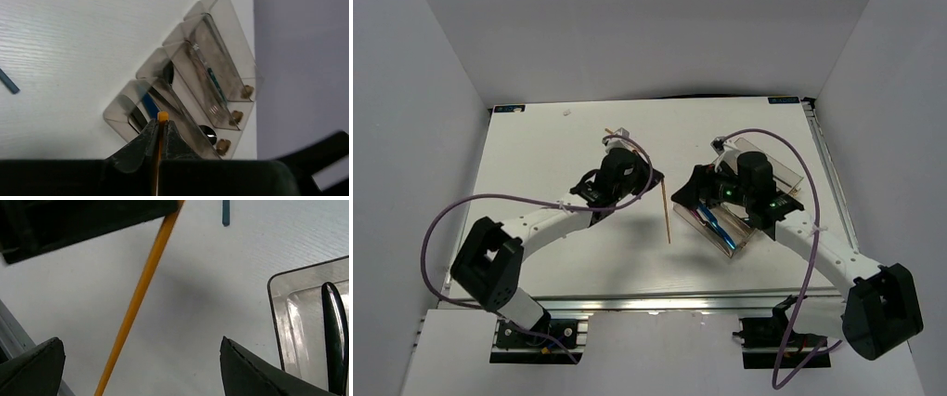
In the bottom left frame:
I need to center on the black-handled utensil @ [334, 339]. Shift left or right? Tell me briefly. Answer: Right, no doubt.
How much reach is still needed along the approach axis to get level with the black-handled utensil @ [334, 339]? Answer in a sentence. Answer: The black-handled utensil @ [334, 339] is 0.063m ahead.
